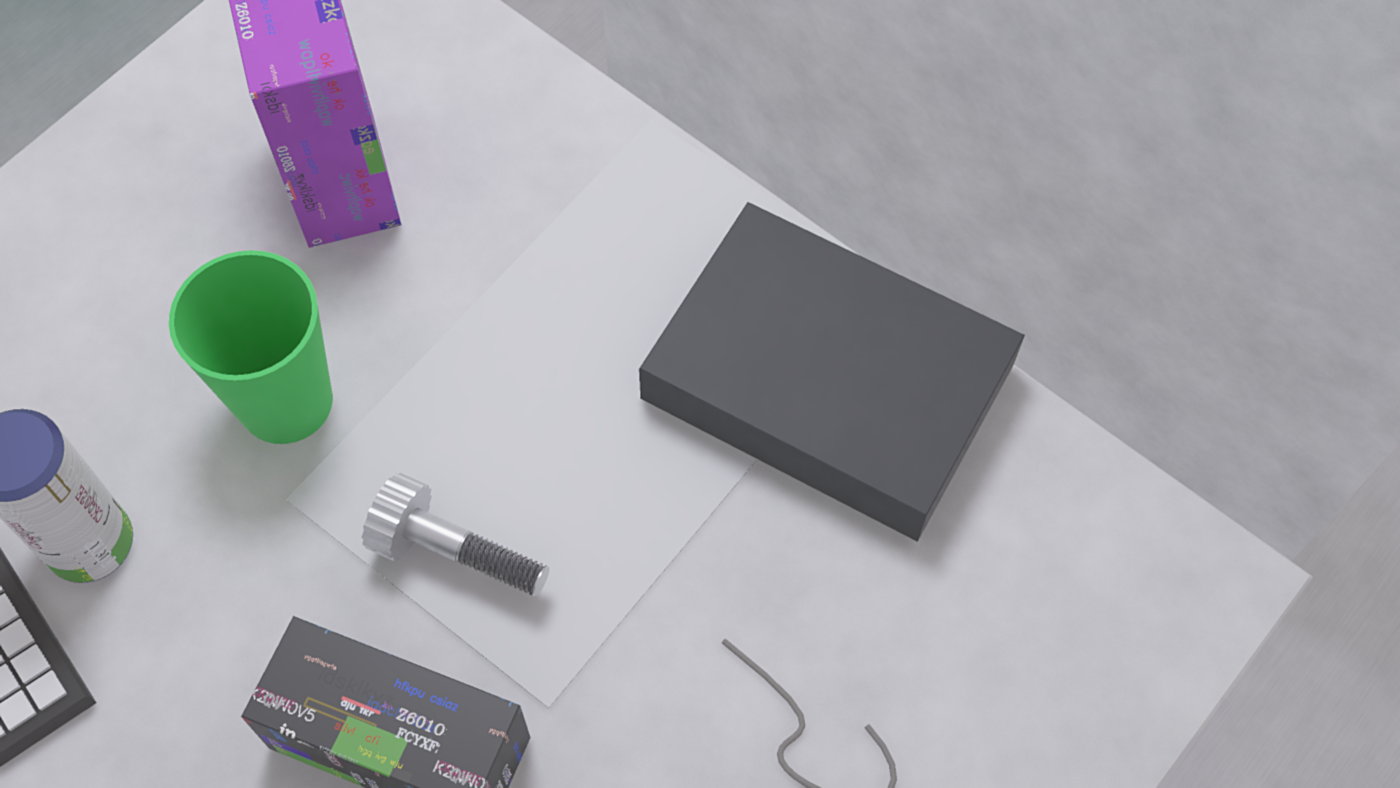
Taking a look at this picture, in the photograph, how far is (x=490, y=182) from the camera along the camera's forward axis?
3.696 feet

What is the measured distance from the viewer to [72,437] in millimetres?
1044

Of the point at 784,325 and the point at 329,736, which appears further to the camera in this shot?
the point at 784,325

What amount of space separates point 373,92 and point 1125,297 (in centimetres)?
65.4

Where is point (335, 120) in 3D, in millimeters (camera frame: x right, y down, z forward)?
(-212, -159, 995)

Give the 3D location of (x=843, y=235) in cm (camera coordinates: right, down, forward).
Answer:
(14.2, -15.7, 169.6)

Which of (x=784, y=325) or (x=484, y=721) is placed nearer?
(x=484, y=721)

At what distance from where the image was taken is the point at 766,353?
1023mm

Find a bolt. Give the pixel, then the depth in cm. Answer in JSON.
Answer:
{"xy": [414, 524], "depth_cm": 98.4}

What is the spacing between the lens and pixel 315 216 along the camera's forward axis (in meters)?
1.074

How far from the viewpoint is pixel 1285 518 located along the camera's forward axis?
4.983ft

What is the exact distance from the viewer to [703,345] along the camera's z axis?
102.5cm

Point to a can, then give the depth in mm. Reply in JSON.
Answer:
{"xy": [58, 500], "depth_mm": 909}

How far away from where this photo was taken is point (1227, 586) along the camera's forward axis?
3.308 feet

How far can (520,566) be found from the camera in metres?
0.974

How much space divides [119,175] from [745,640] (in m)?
0.517

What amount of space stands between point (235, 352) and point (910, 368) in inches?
15.95

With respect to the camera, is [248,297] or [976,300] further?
[976,300]

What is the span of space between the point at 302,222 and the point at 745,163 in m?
0.725
